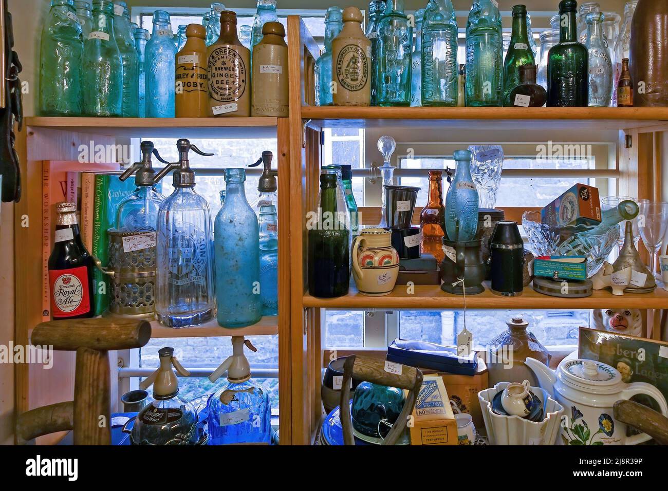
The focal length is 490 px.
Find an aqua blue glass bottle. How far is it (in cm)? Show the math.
Pixel: (236, 256)
Edge pixels: (235, 169), (239, 326)
Span in pixels = √((239 − 235)² + (326 − 169)²) = 157 px
Real span ≈ 26.7 cm
Depth = focal length × real span / span in pixels = 490 × 26.7 / 157 = 83.3 cm
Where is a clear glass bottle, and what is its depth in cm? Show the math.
Pixel: (184, 250)
Edge pixels: (182, 139), (186, 326)
Span in pixels = √((186 − 182)² + (326 − 139)²) = 187 px
Real span ≈ 31.8 cm
Depth = focal length × real span / span in pixels = 490 × 31.8 / 187 = 83.3 cm
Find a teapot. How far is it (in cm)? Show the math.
Pixel: (592, 401)
Edge pixels: (524, 362), (650, 437)
Span in pixels = √((650 − 524)² + (437 − 362)²) = 147 px
Real span ≈ 24.6 cm
Depth = focal length × real span / span in pixels = 490 × 24.6 / 147 = 82.0 cm
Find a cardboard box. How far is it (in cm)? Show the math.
Pixel: (433, 415)
Edge pixels: (431, 375), (433, 444)
Span in pixels = √((433 − 431)² + (444 − 375)²) = 69 px
Real span ≈ 11.7 cm
Depth = focal length × real span / span in pixels = 490 × 11.7 / 69 = 83.1 cm
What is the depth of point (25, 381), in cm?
82.4
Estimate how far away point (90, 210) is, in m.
0.861
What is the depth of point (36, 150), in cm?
81.1
